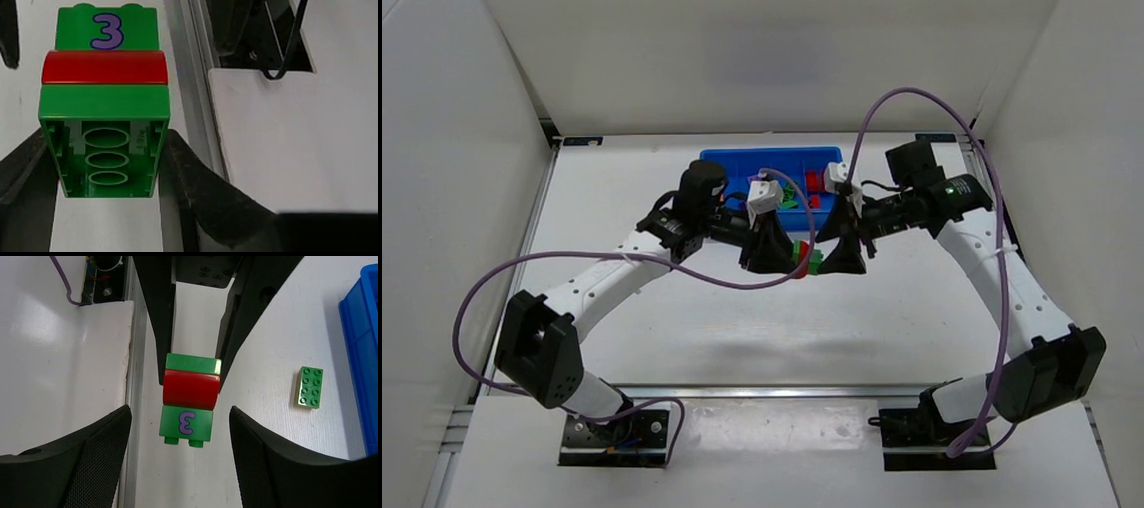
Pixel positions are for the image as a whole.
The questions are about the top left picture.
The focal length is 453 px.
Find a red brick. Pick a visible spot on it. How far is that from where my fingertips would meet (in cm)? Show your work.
Where the fingertips would meet: at (108, 139), depth: about 14.9 cm
Red brick: at (103, 68), depth: about 11.8 cm
Forward = object depth - fingertip depth = 11.8 - 14.9 = -3.1 cm
Right of the fingertips: about 0.0 cm
Down from the fingertips: about -2.2 cm
Distance = sqrt(forward^2 + right^2 + down^2) = sqrt((-3.1)^2 + 0.0^2 + (-2.2)^2) = 3.8 cm
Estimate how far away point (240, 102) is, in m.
0.46
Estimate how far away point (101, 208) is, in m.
0.38
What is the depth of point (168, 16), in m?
0.49
